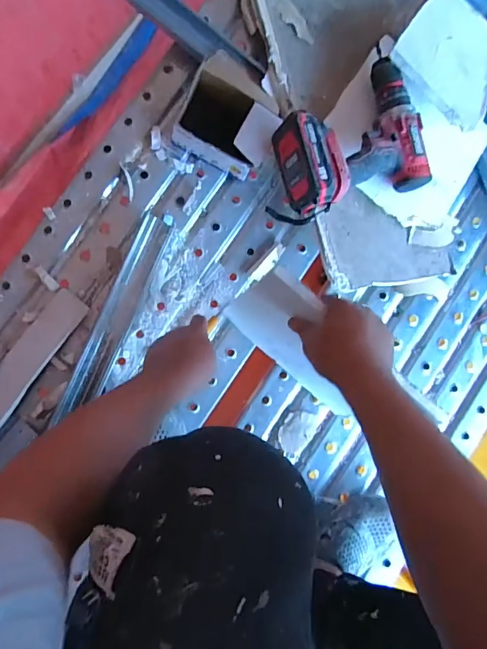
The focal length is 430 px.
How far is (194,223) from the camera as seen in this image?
670 millimetres

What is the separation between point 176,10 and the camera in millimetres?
642

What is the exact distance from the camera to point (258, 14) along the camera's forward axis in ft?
2.138

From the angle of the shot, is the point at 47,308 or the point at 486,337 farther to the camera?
the point at 486,337

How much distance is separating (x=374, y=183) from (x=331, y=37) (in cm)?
23.9

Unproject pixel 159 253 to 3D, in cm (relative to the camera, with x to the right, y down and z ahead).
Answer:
(-12.9, -10.8, 64.3)

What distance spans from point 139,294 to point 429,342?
494 millimetres

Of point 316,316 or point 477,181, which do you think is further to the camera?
point 477,181

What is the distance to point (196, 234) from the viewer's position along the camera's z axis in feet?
2.201

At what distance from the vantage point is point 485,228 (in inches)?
30.28

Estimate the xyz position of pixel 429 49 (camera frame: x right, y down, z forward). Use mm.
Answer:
(279, -414, 660)

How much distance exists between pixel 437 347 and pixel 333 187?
0.359 m

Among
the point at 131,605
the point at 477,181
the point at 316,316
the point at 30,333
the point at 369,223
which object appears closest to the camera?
the point at 131,605

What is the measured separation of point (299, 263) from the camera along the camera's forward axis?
0.712m

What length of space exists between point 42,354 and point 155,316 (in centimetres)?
17.3

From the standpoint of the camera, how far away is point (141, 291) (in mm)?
640

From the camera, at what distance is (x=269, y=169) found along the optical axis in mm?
695

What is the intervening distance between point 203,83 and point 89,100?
232.1cm

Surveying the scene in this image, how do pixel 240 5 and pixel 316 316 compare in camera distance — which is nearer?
pixel 316 316

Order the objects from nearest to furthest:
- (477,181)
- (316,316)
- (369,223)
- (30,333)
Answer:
(316,316) < (30,333) < (369,223) < (477,181)

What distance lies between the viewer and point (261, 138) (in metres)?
0.611

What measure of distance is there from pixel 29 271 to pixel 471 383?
2.442 feet

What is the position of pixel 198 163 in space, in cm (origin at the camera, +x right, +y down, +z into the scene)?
(-7.1, -25.1, 66.5)
